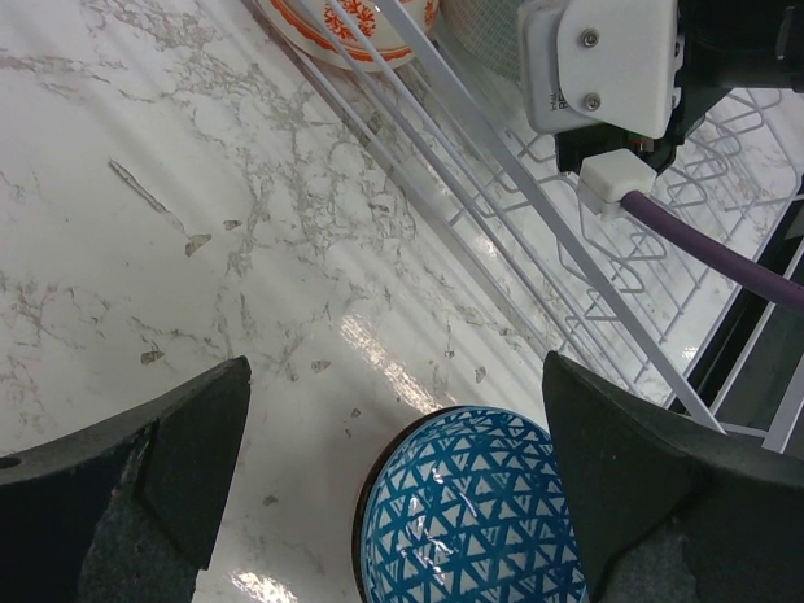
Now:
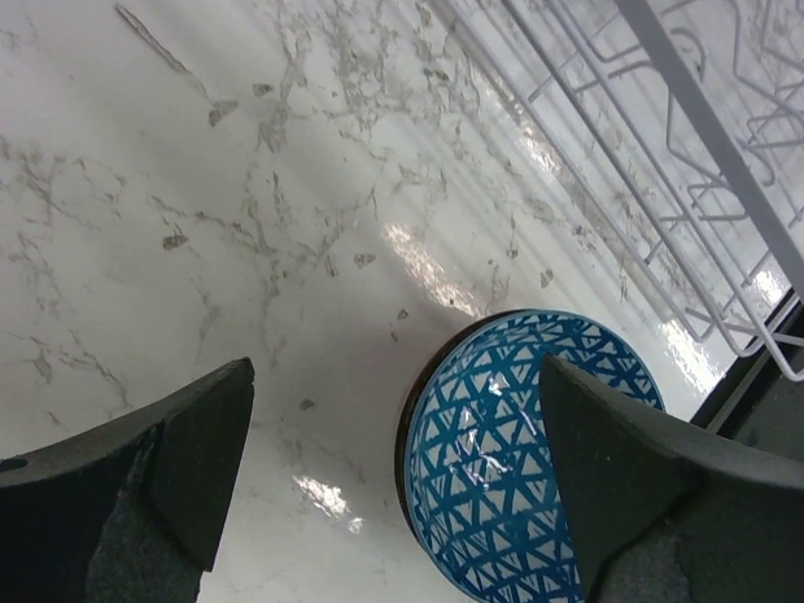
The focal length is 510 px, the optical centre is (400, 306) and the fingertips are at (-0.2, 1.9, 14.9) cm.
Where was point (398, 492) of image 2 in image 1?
[355, 578]
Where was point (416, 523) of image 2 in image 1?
out of view
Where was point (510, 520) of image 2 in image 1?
[458, 600]
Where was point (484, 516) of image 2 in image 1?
[435, 598]
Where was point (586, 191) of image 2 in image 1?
[505, 298]
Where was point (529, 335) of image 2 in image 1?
[465, 428]
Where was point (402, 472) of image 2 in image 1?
[359, 559]
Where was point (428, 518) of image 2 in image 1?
[383, 601]
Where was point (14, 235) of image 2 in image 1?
[5, 357]
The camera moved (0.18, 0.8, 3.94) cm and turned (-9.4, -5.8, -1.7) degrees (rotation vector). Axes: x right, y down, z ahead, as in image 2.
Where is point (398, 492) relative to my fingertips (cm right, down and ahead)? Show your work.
In image 1: (355, 578)
Lens distortion: small, but the parallax is too slight for a reliable depth
Estimated depth ≈ 19.5 cm
Right of the camera = (x - centre x) × depth / focal length = (398 - 400) × 19.5 / 510 = -0.1 cm
Down from the camera = (y - centre y) × depth / focal length = (492 - 306) × 19.5 / 510 = 7.1 cm
From the fingertips = (right, down, depth) - fingertips = (-0.1, 7.1, 19.5) - (-0.2, 1.9, 14.9) = (0.1, 5.2, 4.6) cm
Is that point where the fingertips would close? no
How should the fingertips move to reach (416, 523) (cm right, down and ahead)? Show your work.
In image 1: out of view, so can't triangulate
Estimated depth ≈ 18.5 cm
Right of the camera = (x - centre x) × depth / focal length = (416 - 400) × 18.5 / 510 = 0.6 cm
Down from the camera = (y - centre y) × depth / focal length = (523 - 306) × 18.5 / 510 = 7.9 cm
From the fingertips = (right, down, depth) - fingertips = (0.6, 7.9, 18.5) - (-0.2, 1.9, 14.9) = (0.8, 6.0, 3.6) cm
Is that point where the fingertips would close? no
